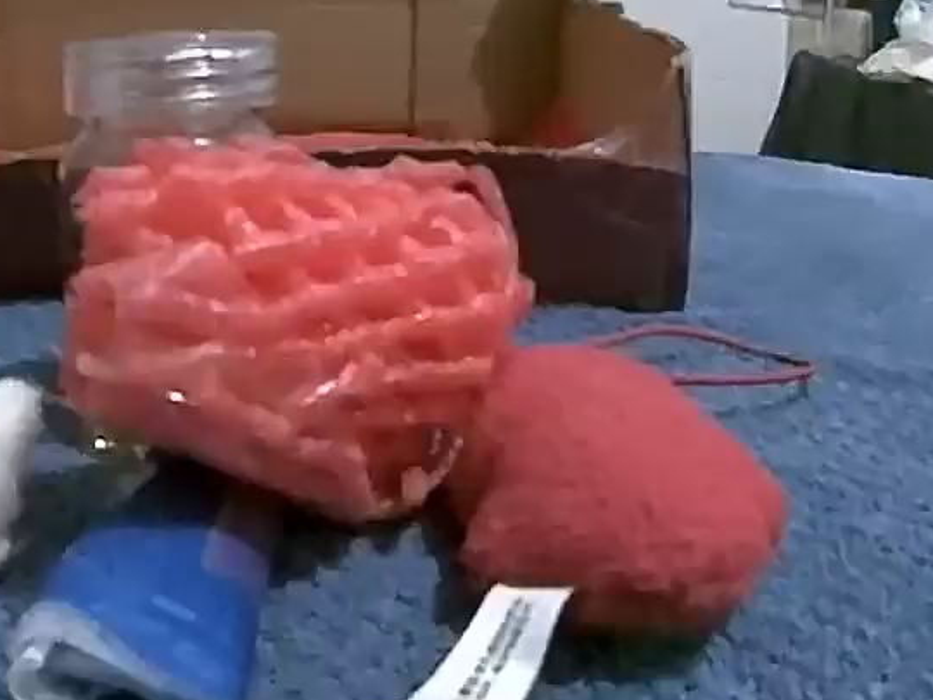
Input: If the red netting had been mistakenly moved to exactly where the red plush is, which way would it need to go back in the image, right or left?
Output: left
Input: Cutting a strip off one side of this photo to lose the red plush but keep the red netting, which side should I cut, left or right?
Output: right
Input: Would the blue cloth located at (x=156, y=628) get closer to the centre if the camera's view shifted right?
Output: no
